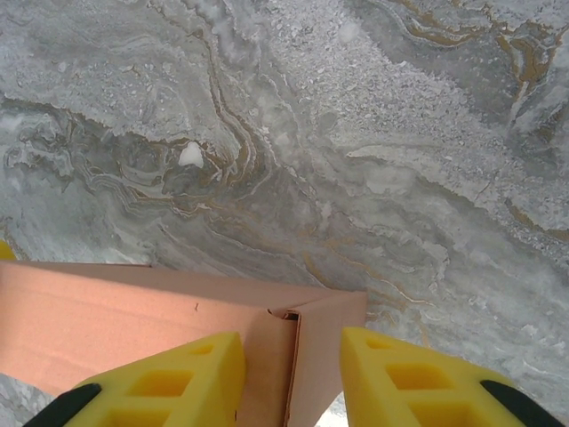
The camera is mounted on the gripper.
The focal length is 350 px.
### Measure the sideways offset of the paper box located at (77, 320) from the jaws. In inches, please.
Probably 3 inches to the left.

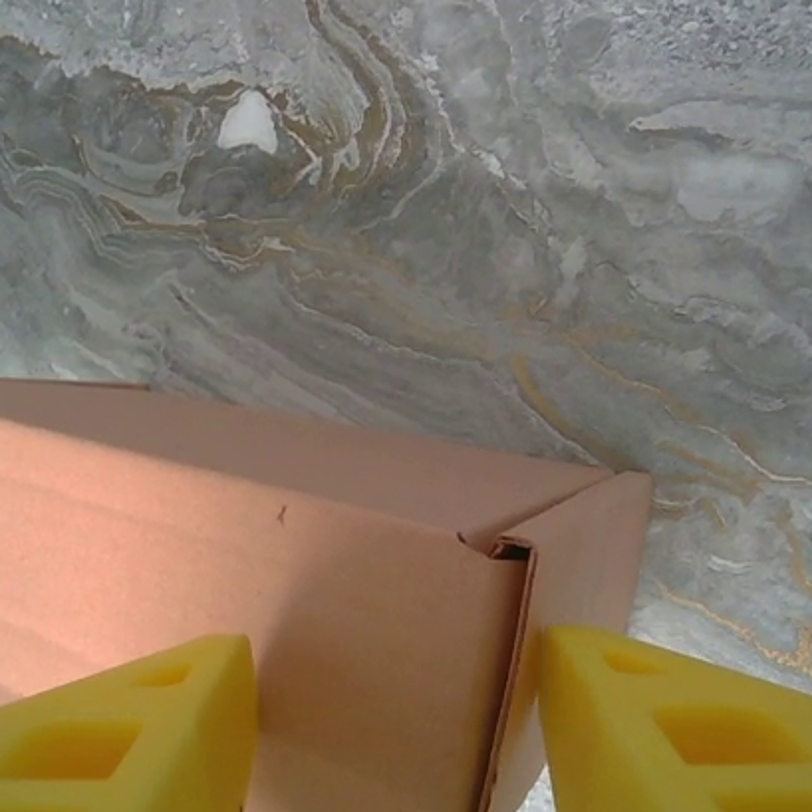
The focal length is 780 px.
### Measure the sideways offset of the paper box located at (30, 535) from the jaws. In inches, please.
Probably 2 inches to the left.

